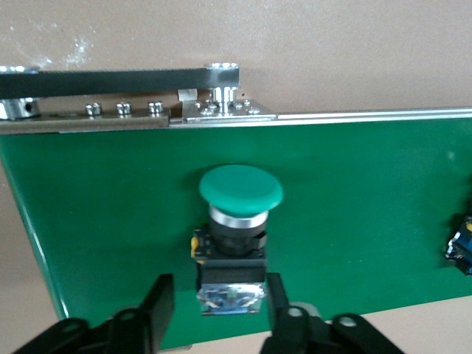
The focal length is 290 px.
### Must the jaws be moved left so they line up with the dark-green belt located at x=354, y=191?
no

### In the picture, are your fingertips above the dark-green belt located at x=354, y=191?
no

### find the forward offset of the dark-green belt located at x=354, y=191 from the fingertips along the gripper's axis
1.0 cm

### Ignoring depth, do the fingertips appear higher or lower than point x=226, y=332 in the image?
higher

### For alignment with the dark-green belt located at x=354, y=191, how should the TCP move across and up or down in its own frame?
7.9 cm right, 5.5 cm up

